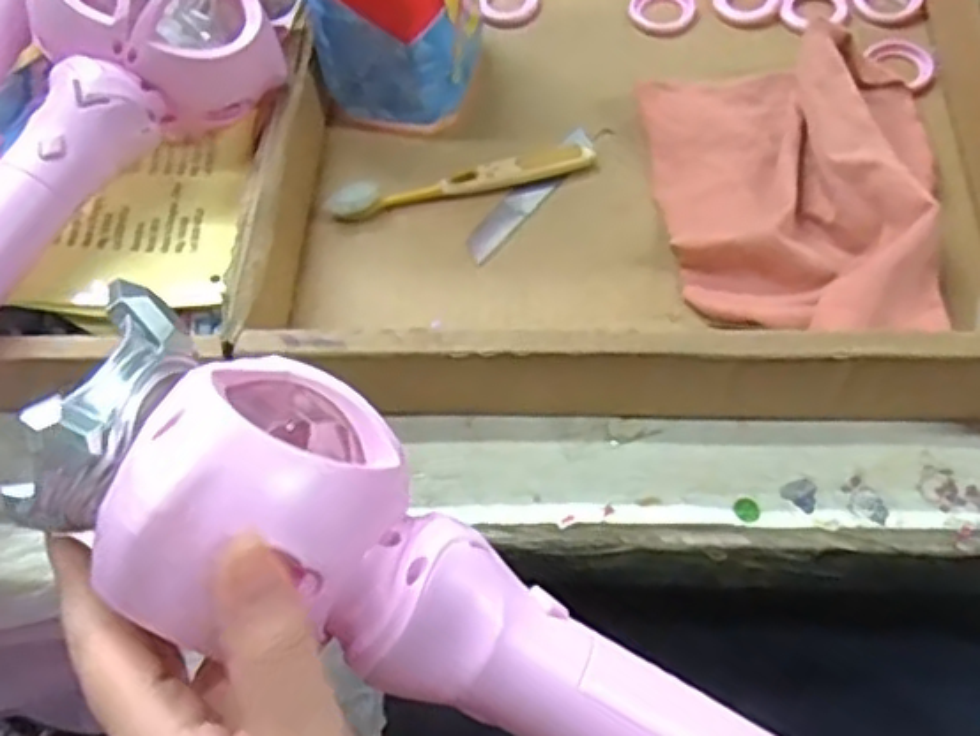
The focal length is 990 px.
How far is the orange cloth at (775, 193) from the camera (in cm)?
47.4
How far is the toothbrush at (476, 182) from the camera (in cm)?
50.7
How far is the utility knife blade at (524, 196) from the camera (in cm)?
50.7
